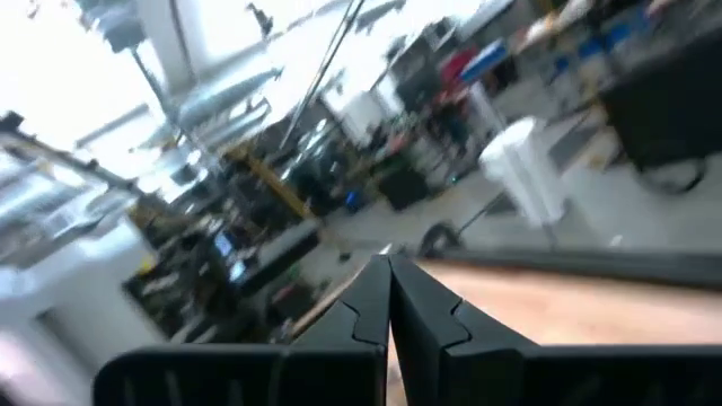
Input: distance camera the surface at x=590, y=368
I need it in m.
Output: around 0.04 m
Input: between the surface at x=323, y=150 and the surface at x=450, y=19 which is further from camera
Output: the surface at x=323, y=150
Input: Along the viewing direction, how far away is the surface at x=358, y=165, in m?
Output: around 5.28 m
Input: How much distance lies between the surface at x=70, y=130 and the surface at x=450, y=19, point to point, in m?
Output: around 4.40 m
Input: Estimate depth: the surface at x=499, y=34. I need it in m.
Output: around 4.07 m
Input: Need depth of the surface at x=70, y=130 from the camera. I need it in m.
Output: around 3.84 m
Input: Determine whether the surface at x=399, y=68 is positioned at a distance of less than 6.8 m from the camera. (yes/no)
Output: yes
